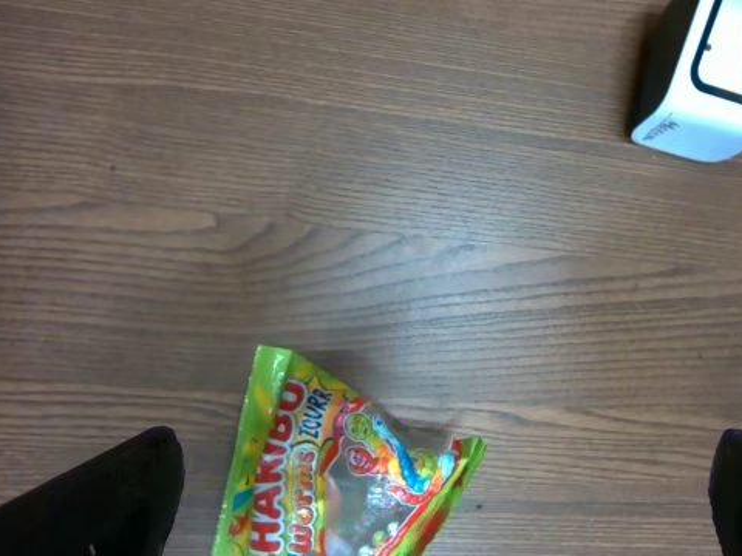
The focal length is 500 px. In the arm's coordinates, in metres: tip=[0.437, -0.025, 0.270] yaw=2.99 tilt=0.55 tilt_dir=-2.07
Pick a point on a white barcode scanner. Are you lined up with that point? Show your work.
White barcode scanner: pixel (727, 45)
Spot straight below the gripper: (360, 347)
Offset right in the image ~ 0.241 m
Offset up in the image ~ 0.212 m
Image right, in the arm's axes = (cos(yaw), sin(yaw)) = (cos(2.99), sin(2.99)) = (-0.989, 0.151)
Image up, in the arm's axes = (-sin(yaw), cos(yaw)) = (-0.151, -0.989)
Move = offset right * image right + offset up * image up = 0.241 * (-0.989, 0.151) + 0.212 * (-0.151, -0.989) = (-0.270, -0.173) m
New position = tip + move = (0.437, -0.025) + (-0.270, -0.173) = (0.167, -0.198) m
Length of the move = sqrt((-0.270)**2 + (-0.173)**2) = 0.321 m
Lined up (within 0.02 m)? 0.321 >= 0.02, so no
